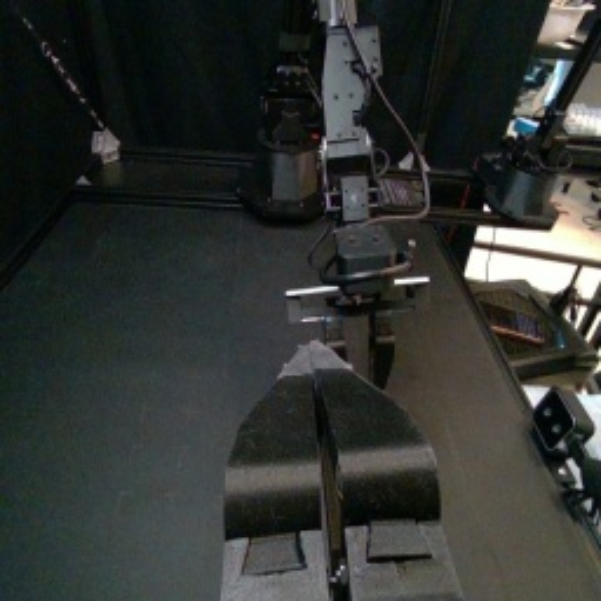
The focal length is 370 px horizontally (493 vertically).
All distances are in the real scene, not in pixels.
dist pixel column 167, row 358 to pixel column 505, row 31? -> Estimated: 87.2 cm.
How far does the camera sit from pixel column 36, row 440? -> The depth is 39.6 cm.
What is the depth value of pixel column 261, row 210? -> Depth: 72.0 cm.
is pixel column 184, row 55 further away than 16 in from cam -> yes
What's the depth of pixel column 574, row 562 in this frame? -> I'd estimate 36.1 cm.
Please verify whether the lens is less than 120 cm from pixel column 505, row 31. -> yes
